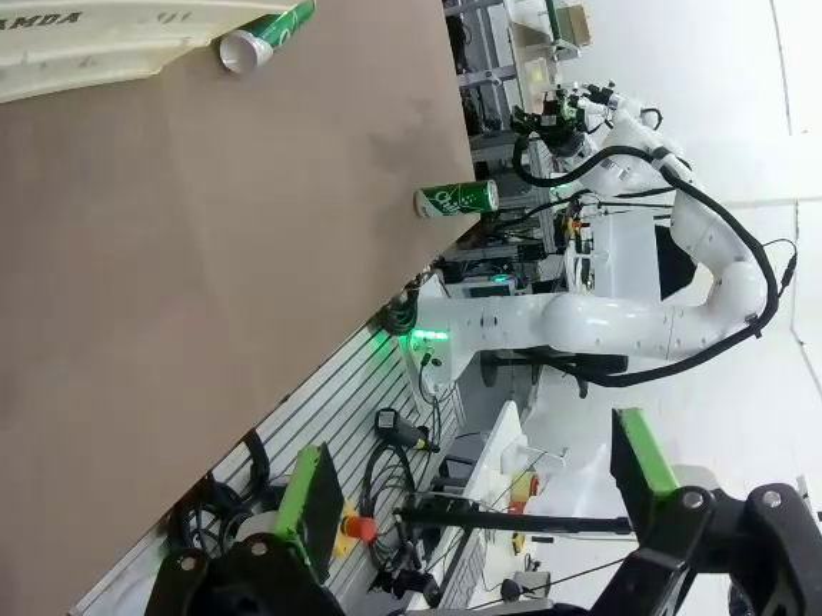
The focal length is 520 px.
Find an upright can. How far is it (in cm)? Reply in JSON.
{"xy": [458, 196], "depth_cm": 82.7}
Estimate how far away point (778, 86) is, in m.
2.892
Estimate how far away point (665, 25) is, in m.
3.098
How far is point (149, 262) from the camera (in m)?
0.382
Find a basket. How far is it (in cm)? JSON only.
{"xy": [100, 37], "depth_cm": 23.3}
